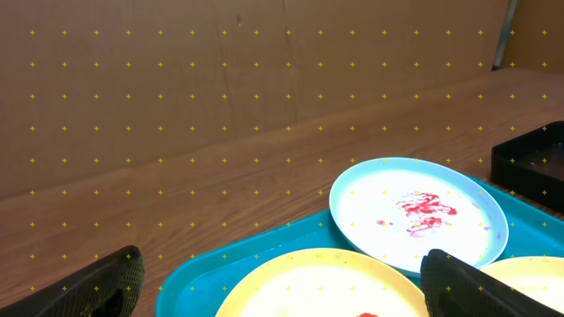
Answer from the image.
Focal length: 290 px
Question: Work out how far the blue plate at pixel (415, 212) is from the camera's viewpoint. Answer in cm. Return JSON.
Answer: {"answer_cm": 34.5}

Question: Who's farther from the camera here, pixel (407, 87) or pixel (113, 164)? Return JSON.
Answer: {"answer": "pixel (407, 87)"}

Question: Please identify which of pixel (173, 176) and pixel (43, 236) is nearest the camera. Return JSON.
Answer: {"answer": "pixel (43, 236)"}

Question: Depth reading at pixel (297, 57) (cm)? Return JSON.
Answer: {"answer_cm": 63.2}

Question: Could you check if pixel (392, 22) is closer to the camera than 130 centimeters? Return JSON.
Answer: {"answer": true}

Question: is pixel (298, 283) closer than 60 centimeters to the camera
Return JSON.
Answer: {"answer": true}

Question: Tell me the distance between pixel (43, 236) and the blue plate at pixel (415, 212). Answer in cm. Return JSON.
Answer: {"answer_cm": 50.7}

